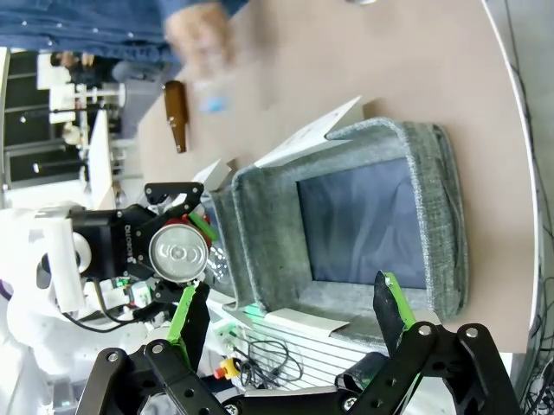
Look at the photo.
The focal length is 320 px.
Camera-to-surface at [409, 105] range, in centimetres? Just the number.
29.8
What's the z-distance of the surface at [454, 353] from the camera, in centimetres? Just the number.
8.5
Tell me if the surface at [335, 189] is farther away than the surface at [101, 378]. Answer yes or no.
Yes.
